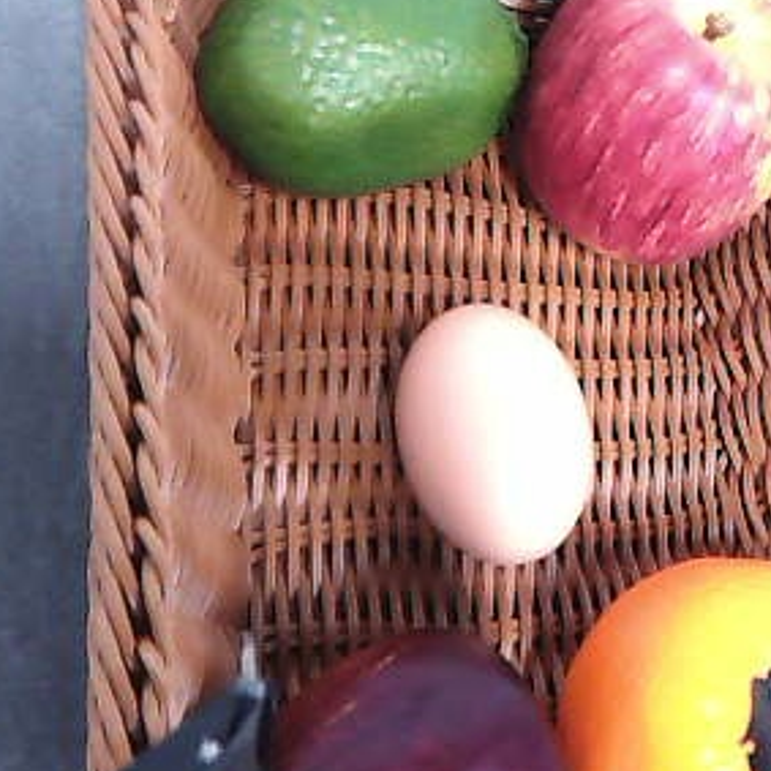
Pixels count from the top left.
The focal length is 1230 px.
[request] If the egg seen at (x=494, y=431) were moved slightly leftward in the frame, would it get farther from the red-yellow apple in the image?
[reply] Yes
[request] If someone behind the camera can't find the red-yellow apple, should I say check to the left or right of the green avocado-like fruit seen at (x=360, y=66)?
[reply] Right
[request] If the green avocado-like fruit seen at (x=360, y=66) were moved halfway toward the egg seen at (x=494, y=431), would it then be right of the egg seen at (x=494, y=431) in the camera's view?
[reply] No
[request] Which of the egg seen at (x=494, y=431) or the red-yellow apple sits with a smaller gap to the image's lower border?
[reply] The egg
